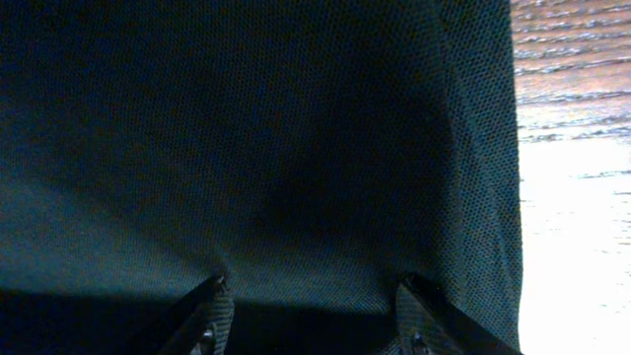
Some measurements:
- Let me check the distance from the T-shirt at (247, 129) to point (312, 262).
- 1.7 inches.
- Check whether the distance from the camera to point (572, 274) is below 1.7 inches. Answer yes or no.
- No.
- So how far away from us is the T-shirt at (247, 129) in this picture?
- 3.3 inches.
- From this vantage point, how far off is point (55, 90)?
- 3.5 inches.
- Depth to point (283, 307), please.
- 4.2 inches.
- how far point (283, 307) from point (22, 238)
- 3.8 inches.
